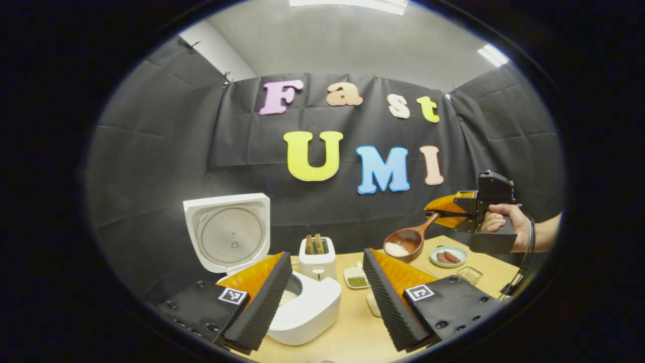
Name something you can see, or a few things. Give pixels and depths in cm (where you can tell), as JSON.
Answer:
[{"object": "white rice cooker", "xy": [308, 309]}, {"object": "white toaster", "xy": [318, 259], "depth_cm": 50.8}, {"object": "wooden spoon", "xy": [405, 241]}]

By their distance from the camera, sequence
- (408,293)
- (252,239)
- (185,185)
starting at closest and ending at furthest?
1. (408,293)
2. (252,239)
3. (185,185)

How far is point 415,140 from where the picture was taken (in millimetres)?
970

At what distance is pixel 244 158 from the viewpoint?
0.89 metres

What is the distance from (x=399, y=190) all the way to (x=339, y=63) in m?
2.43

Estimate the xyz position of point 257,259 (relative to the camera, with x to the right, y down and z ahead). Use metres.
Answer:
(-0.219, 0.287, 0.446)

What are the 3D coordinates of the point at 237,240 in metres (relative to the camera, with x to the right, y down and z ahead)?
(-0.250, 0.186, 0.388)

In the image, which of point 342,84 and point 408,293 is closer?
point 408,293

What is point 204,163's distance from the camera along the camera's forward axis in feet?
2.62

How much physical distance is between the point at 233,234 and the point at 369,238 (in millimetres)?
813

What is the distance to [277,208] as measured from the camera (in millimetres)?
900

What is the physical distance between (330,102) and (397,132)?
20.17 inches

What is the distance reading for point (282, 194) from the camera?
90.5cm

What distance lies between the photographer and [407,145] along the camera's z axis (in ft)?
3.17

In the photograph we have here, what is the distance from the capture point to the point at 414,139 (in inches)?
38.18

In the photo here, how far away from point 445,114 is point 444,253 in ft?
4.07

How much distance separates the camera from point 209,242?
307 mm

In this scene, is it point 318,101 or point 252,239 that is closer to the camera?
point 252,239
